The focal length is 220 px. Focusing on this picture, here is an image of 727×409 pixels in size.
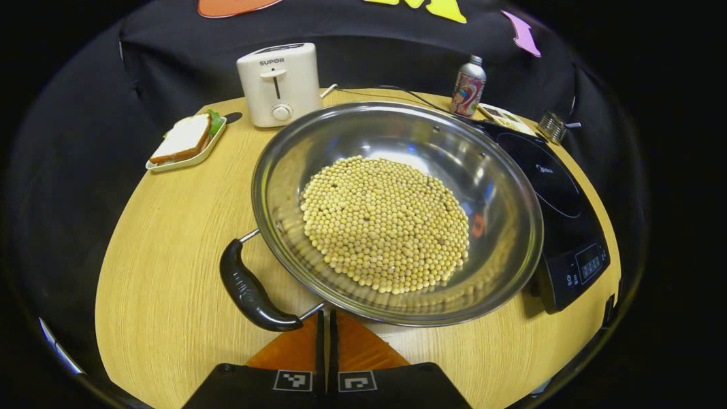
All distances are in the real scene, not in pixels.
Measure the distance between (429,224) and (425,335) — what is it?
0.393 ft

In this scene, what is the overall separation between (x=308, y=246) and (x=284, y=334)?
9.1cm

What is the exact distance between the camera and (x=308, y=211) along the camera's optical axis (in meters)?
0.203

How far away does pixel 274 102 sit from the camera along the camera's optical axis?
27.8cm

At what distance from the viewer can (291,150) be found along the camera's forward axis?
209 mm

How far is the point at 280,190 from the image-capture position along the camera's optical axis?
18.4 centimetres

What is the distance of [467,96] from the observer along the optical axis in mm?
377

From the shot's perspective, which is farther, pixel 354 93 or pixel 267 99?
pixel 354 93

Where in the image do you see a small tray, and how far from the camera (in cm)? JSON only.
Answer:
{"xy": [192, 160], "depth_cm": 24.5}

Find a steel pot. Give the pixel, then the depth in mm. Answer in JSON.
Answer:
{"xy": [499, 199], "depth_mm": 214}

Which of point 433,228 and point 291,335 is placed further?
point 433,228

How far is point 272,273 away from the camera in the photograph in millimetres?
174

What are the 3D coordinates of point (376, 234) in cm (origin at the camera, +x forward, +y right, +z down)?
(19.9, 1.2, 3.1)

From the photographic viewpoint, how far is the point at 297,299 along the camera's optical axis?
6.35 inches

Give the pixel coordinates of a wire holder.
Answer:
[553,126]

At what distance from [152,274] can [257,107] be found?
30.4cm

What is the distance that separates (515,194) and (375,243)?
0.545ft

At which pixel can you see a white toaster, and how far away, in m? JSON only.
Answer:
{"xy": [278, 84], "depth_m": 0.254}

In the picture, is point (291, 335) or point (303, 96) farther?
point (303, 96)

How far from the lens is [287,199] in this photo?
0.190 m

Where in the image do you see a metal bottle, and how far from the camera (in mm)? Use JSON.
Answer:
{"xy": [468, 86], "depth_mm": 358}

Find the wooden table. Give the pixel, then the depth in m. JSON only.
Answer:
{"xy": [172, 301], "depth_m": 0.132}

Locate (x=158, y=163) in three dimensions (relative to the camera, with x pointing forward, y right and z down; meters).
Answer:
(0.231, -0.326, -0.088)
